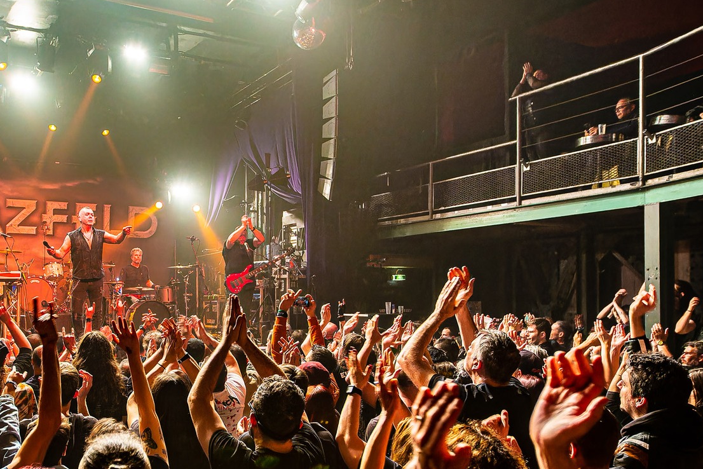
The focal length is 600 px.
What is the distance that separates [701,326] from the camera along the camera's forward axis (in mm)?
7599

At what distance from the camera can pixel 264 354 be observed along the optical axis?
9.85 ft

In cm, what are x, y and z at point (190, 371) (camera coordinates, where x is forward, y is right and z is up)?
(328, -91, -77)

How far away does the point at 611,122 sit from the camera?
11.1 meters

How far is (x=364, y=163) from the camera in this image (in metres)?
12.3

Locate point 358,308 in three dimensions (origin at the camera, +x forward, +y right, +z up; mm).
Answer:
(11989, 110, -1481)

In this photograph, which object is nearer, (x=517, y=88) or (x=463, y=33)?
(x=517, y=88)

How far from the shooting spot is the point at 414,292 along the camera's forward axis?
42.6 feet

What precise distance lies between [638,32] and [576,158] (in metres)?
3.57

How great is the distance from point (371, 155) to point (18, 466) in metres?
10.9

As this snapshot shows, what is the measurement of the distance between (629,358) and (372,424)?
3.43 feet

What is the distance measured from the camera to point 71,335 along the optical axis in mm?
10127

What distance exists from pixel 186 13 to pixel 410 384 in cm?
996

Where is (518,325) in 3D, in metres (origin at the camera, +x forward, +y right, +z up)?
(8.06, 2.14, -1.19)

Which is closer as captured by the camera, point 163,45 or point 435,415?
point 435,415

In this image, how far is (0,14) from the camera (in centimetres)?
1182

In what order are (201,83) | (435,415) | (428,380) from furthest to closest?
(201,83), (428,380), (435,415)

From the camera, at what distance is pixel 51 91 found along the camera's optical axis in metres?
13.8

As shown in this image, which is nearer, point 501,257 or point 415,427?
point 415,427

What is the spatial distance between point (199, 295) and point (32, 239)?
185 inches

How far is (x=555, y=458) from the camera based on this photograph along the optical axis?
52.5 inches

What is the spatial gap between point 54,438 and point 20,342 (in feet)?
5.36

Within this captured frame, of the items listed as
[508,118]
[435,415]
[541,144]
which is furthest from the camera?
[508,118]
